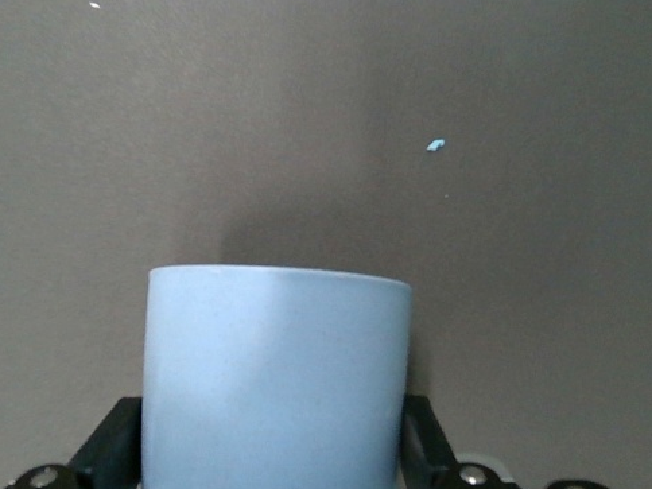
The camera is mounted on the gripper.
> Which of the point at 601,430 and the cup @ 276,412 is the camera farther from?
The point at 601,430 is further away.
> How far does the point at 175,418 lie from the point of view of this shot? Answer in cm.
Roughly 12.5cm.
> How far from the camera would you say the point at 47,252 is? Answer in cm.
Roughly 19.6cm.
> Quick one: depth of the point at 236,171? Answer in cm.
It's about 20.4cm away.
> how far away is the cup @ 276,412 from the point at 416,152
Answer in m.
Just about 0.127m.
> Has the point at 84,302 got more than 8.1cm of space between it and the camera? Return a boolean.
true
